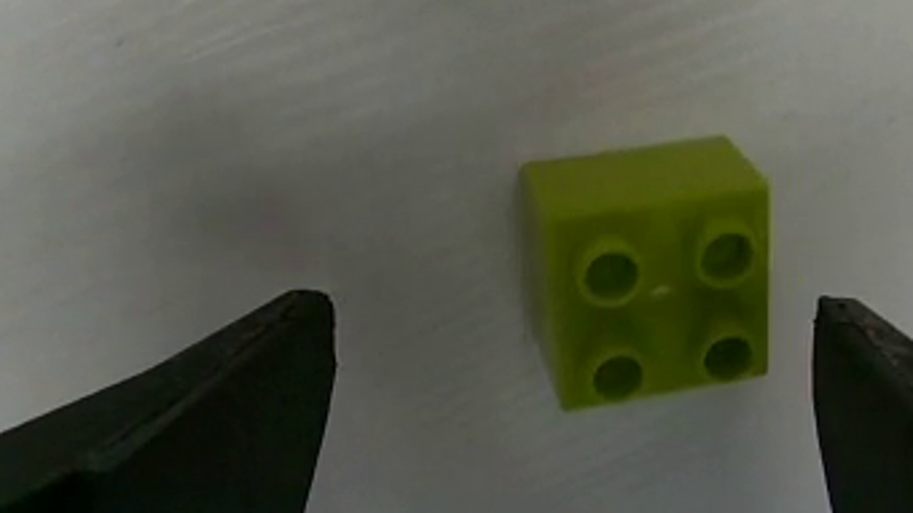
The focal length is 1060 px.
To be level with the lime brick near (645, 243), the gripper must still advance 5 mm.
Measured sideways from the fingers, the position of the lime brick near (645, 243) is 11 mm to the right.
